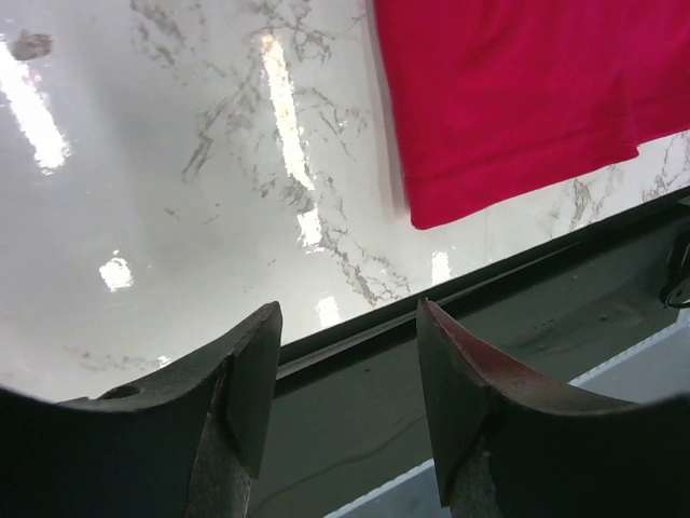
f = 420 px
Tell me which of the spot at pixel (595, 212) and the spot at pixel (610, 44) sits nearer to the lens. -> spot at pixel (610, 44)
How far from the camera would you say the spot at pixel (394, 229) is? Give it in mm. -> 204
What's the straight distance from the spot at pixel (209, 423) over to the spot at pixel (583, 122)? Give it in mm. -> 221
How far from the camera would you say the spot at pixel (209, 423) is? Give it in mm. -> 76
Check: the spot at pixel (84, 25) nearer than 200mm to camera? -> Yes
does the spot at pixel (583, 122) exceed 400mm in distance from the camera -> No
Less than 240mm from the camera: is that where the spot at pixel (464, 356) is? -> Yes
